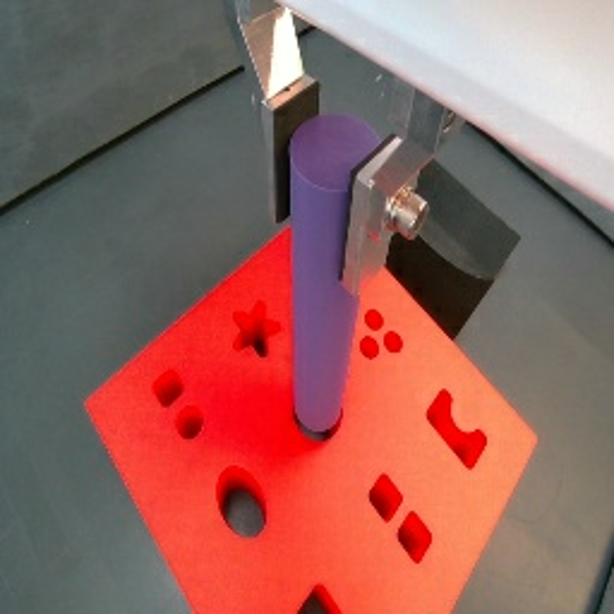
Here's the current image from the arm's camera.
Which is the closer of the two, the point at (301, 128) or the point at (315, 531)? The point at (301, 128).
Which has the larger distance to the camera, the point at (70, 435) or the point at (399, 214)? The point at (70, 435).
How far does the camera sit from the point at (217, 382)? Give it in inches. 10.3 in.
